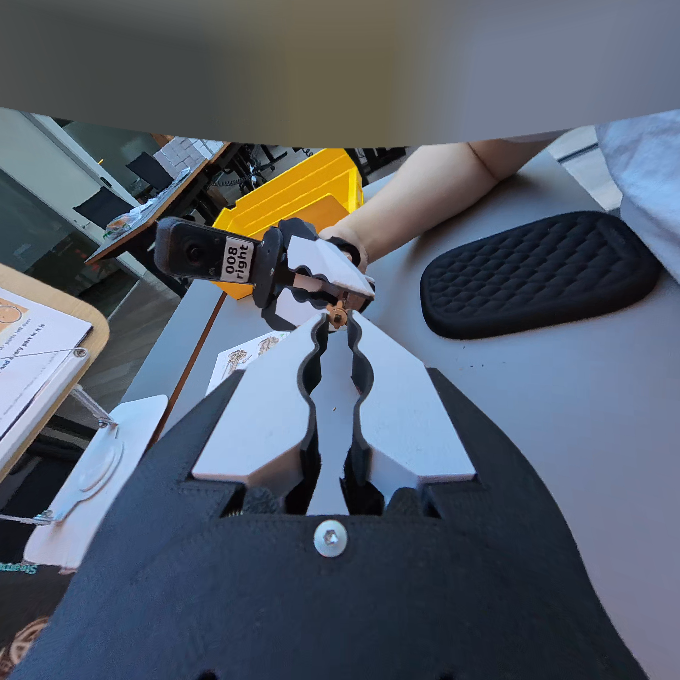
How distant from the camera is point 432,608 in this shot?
4.3 cm

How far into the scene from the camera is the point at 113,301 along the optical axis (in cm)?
409.0

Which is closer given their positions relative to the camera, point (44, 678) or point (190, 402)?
point (44, 678)

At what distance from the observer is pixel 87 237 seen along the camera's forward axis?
12.967 ft

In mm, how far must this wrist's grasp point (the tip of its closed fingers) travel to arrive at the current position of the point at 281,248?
116

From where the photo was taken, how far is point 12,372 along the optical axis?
31.5 cm

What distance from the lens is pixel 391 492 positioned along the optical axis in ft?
0.230

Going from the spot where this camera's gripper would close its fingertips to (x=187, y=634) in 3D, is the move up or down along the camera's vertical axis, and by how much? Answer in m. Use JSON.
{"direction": "down", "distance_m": 0.056}

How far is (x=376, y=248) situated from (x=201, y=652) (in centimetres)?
33.7

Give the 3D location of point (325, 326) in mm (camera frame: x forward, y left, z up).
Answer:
(125, 6, 6)

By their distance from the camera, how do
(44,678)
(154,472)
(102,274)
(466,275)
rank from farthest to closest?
(102,274) → (466,275) → (154,472) → (44,678)

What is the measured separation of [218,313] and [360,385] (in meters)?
0.519

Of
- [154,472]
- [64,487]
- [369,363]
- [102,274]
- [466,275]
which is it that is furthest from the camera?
[102,274]

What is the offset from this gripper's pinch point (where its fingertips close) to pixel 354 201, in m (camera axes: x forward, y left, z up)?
(0.292, -0.023, 0.201)

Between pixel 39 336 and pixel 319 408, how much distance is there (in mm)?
349

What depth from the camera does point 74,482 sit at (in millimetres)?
429

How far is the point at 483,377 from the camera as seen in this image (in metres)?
0.246

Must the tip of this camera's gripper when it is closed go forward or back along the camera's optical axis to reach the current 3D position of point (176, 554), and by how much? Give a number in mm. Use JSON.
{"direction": "back", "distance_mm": 104}

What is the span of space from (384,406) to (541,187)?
409 millimetres

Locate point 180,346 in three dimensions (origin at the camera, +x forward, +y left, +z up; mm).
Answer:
(553, 309, -13)

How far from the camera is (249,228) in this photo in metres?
0.635

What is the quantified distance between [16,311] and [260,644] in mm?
484

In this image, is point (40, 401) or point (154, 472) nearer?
point (154, 472)

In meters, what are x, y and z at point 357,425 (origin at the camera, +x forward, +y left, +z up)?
(0.076, -0.005, -0.023)

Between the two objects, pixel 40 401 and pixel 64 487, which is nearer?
pixel 40 401

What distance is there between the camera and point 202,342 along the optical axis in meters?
0.535

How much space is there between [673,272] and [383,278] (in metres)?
0.261
